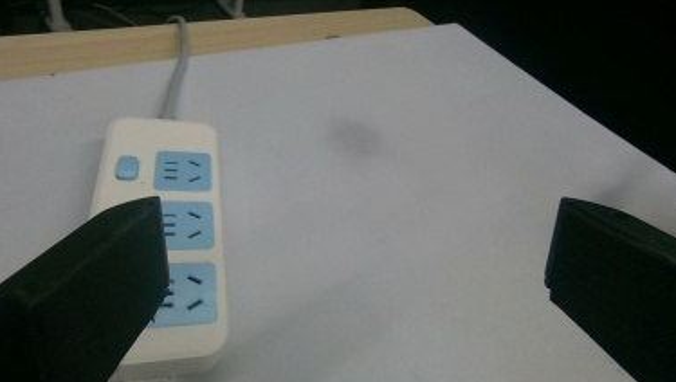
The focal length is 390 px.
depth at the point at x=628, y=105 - 88.3 cm.
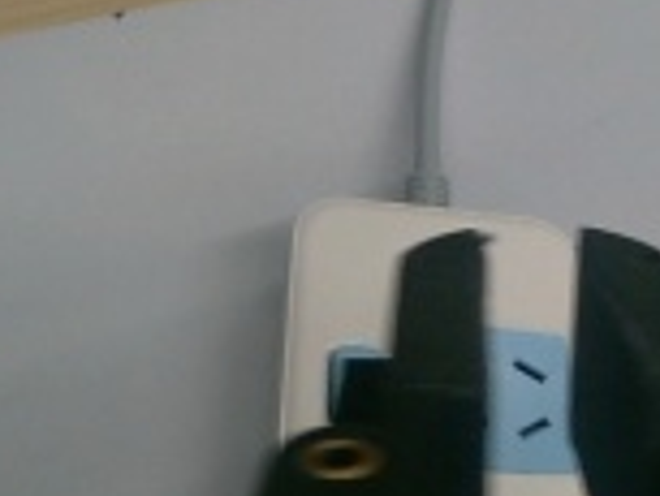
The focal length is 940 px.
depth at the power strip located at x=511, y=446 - 19.8 cm.
